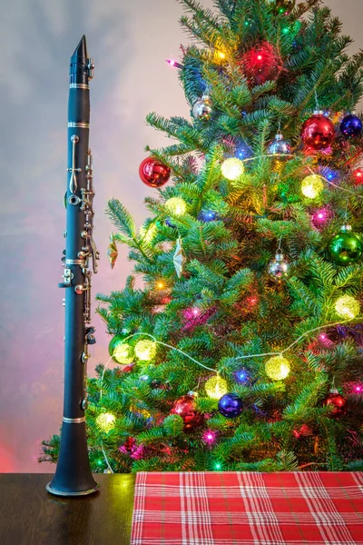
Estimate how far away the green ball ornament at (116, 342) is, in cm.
185.1
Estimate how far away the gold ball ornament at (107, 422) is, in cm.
162.5
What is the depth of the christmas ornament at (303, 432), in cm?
161.1
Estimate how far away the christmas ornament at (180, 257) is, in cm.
158.5
